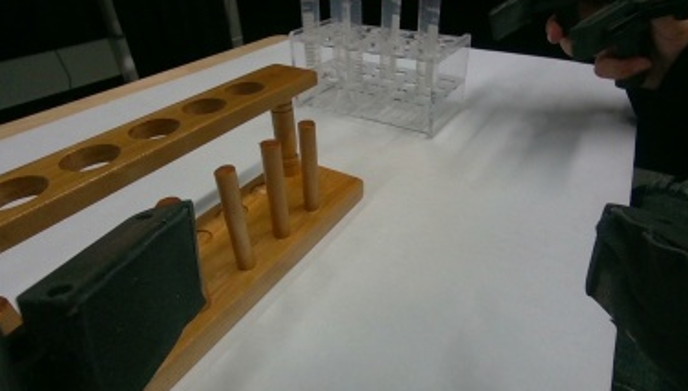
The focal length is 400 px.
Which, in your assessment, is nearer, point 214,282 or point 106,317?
point 106,317

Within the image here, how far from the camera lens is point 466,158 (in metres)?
0.326

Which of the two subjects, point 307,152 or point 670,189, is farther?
point 670,189

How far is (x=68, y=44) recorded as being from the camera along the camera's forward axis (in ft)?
5.149

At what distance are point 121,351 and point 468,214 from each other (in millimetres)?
234

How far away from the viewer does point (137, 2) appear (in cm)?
205.1

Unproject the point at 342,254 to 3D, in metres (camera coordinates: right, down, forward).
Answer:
(-0.001, 0.035, 0.236)

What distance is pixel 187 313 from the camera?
7.8 centimetres

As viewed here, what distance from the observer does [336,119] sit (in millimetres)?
393

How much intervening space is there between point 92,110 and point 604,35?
0.474 m

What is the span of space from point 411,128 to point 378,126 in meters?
0.032

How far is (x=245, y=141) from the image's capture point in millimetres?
361

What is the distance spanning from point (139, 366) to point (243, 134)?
0.324 meters

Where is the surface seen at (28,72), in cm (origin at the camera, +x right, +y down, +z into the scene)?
(-115.0, -44.9, 147.7)

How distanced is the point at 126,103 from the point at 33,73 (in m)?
1.425

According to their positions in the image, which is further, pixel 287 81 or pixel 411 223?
pixel 411 223

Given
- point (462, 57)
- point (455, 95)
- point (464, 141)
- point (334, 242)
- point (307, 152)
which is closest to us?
point (307, 152)

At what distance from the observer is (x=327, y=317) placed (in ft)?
0.654

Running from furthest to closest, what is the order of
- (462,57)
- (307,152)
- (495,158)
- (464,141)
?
(462,57) > (464,141) > (495,158) > (307,152)

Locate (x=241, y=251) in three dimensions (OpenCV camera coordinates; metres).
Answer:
(-0.050, 0.028, 0.198)

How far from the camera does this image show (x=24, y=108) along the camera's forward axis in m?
1.631

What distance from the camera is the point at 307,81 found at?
244 millimetres

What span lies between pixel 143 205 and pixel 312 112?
19.2cm
